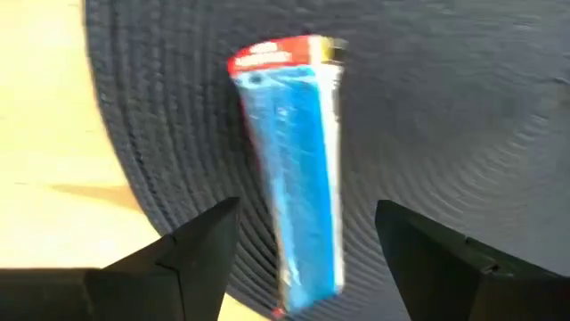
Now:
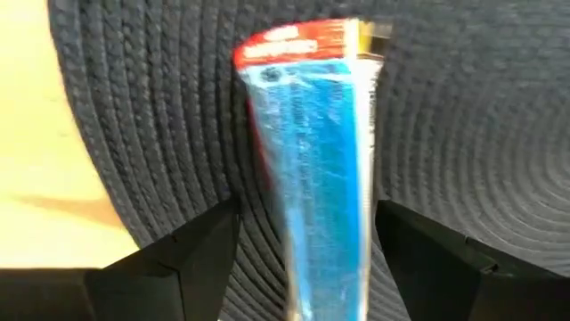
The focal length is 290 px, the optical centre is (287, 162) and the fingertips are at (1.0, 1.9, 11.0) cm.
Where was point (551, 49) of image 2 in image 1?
[474, 53]
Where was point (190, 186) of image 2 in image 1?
[195, 171]
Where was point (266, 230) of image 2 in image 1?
[258, 205]
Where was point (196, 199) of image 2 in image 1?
[200, 182]
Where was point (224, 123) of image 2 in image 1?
[222, 118]
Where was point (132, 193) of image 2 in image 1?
[147, 178]
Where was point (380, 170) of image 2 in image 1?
[346, 148]
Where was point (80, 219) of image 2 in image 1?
[104, 203]
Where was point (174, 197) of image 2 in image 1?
[182, 180]
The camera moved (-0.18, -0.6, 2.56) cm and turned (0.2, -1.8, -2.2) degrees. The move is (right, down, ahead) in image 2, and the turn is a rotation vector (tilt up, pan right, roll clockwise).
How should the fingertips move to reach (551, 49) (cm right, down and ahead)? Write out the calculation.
Match in image 1: (474, 53)
Lens distortion: small
Without the rotation = (474, 53) rotated by (-0.2, 1.8, 2.2) degrees = (491, 59)
Parallax in x = 491 − 551 = -60 px
Pixels from centre = 491 − 287 = 204 px
Depth = (focal length × move right − pixels from centre × move ahead) ÷ parallax = (290 × (-0.18) − 204 × 2.56) ÷ (-60) = (-52.2 − 522.24) ÷ (-60) = -574.44 ÷ (-60) = 9.6 cm
Right of the camera ≈ 8.9 cm
Down from the camera ≈ -3.8 cm
Offset = (right, down, depth) − fingertips = (8.9, -3.8, 9.6) − (1.0, 1.9, 11.0) = (7.9, -5.7, -1.4) cm
Between the fingers? no
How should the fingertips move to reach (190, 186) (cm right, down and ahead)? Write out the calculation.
Match in image 1: (195, 171)
Lens distortion: small
Without the rotation = (195, 171) rotated by (-0.2, 1.8, 2.2) degrees = (205, 169)
Parallax in y = 169 − 186 = -17 px
Pixels from centre = 169 − 162 = 7 px
Depth = (focal length × move down − pixels from centre × move ahead) ÷ parallax = (290 × (-0.6) − 7 × 2.56) ÷ (-17) = (-174 − 17.92) ÷ (-17) = -191.92 ÷ (-17) = 11.3 cm
Right of the camera = (x − centre x) × depth ÷ focal length = (190 − 287) × 11.3 ÷ 290 = -3.8 cm
Down from the camera = (y − centre y) × depth ÷ focal length = (186 − 162) × 11.3 ÷ 290 = 0.9 cm
Offset = (right, down, depth) − fingertips = (-3.8, 0.9, 11.3) − (1.0, 1.9, 11.0) = (-4.8, -1.0, 0.3) cm
Between the fingers? maybe
